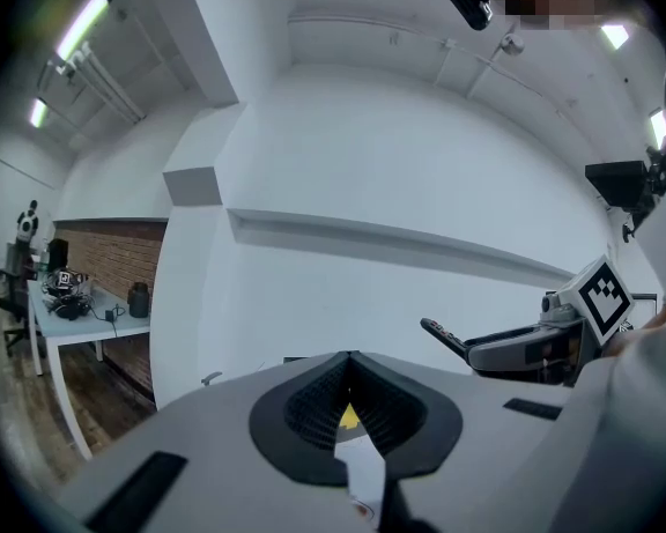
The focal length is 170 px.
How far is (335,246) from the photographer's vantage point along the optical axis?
95.6 cm

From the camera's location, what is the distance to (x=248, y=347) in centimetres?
90.2

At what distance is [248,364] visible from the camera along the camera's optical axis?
0.89 meters

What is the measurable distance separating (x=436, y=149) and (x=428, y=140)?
8.6 centimetres

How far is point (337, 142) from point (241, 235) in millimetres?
786

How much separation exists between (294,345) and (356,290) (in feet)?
1.48

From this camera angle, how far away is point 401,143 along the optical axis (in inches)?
34.53

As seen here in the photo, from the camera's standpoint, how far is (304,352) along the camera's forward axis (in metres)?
0.89

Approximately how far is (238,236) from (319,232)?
0.50 metres

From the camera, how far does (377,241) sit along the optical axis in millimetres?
950

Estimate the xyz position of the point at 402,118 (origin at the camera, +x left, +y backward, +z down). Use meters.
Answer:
(-0.455, -0.913, -1.013)

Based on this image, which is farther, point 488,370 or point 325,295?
point 325,295

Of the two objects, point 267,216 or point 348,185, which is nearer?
point 348,185

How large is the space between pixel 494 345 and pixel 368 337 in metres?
0.82

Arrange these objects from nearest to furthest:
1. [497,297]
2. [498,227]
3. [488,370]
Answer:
[488,370] < [498,227] < [497,297]

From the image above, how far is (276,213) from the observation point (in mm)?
861

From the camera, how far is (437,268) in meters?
0.91

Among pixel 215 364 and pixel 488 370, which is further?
pixel 215 364

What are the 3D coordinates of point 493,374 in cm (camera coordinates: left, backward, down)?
(-15.2, -11.2, 10.6)

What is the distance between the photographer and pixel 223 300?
922 mm

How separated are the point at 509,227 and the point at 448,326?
75.9 centimetres

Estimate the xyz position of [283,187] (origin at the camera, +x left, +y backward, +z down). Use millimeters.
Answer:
(260, -853, -408)

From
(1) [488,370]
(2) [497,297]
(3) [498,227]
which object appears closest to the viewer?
(1) [488,370]
